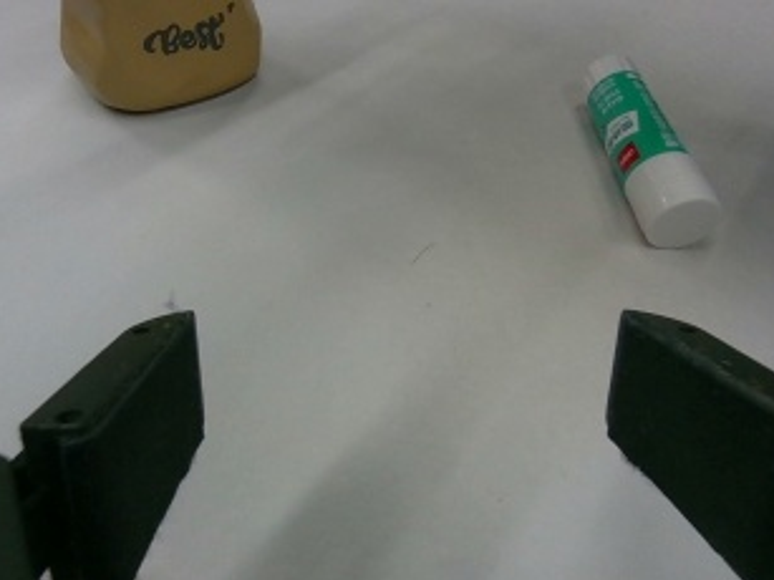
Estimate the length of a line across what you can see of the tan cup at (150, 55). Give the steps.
True size ≈ 8.0 cm
Opposite edges: (64, 55), (258, 55)
Size in the image = 258 - 64 = 194 px
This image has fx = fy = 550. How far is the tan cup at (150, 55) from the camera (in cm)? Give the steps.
Distance from the camera = focal length × true size / size in the image = 550 × 8.0 / 194 = 22.7 cm
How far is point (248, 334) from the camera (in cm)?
17.3
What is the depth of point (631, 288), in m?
0.19
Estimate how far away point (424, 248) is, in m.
0.20
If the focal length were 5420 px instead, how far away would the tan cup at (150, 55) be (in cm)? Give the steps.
Distance from the camera = focal length × true size / size in the image = 5420 × 8.0 / 194 = 223.5 cm
